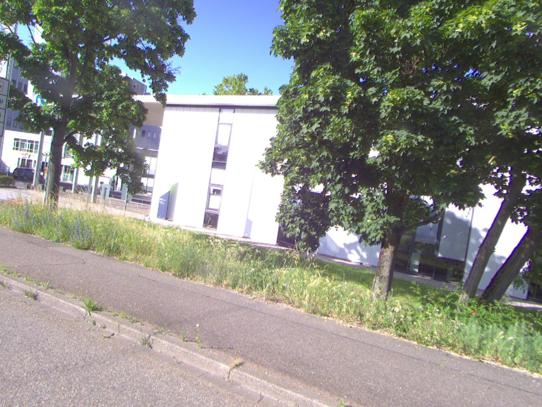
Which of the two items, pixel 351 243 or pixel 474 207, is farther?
pixel 351 243

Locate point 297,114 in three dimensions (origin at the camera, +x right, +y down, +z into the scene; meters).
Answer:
(0.40, -1.31, 6.16)

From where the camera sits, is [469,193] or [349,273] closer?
[469,193]

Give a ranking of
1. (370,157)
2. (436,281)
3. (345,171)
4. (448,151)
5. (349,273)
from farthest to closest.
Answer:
(436,281) > (349,273) > (370,157) > (345,171) > (448,151)

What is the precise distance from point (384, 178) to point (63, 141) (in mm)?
12350

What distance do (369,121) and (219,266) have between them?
3447 millimetres

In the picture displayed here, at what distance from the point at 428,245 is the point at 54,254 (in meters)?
20.0

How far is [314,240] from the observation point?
33.2 feet

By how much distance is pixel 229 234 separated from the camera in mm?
24707

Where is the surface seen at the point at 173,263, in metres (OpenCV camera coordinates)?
(-1.84, 1.09, 7.41)

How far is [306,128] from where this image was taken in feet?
20.1

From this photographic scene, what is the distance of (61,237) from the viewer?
891cm

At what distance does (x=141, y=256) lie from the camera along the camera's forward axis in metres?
8.17

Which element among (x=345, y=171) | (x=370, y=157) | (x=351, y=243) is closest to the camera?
(x=345, y=171)

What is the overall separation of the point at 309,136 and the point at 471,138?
7.67 feet

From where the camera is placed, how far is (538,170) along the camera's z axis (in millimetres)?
6270

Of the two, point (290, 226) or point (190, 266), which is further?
point (290, 226)

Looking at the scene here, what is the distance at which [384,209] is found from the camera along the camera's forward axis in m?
8.72

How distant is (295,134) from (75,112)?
11.0 meters

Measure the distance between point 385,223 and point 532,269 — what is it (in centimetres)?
366

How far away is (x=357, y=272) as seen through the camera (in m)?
16.8

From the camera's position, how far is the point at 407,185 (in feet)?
23.7

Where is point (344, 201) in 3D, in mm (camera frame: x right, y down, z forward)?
(1337, -38, 7474)
